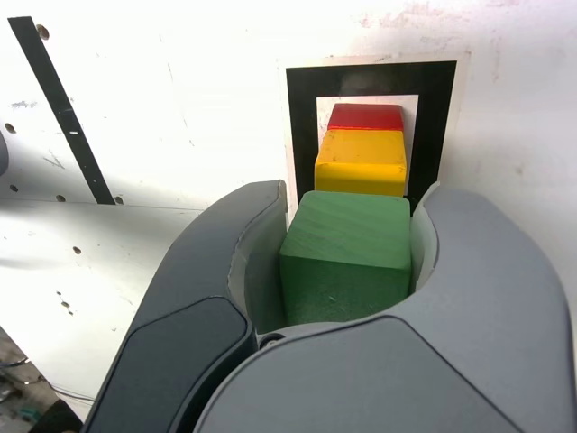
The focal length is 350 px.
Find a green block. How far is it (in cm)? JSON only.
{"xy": [345, 250], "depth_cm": 10.5}
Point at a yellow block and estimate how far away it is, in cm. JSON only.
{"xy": [359, 161], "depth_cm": 15.9}
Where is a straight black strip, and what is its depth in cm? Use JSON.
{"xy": [22, 26], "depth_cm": 23.8}
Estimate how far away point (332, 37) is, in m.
0.20
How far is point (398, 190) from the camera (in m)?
0.16
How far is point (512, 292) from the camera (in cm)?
6.5
